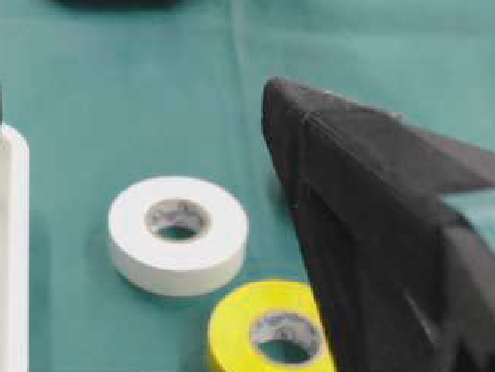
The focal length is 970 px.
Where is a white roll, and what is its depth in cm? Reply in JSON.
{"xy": [176, 230], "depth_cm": 55.7}
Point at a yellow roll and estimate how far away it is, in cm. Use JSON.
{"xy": [260, 313], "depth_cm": 47.2}
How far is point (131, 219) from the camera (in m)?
0.526
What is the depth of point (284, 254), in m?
0.538
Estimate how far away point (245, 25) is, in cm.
76.0
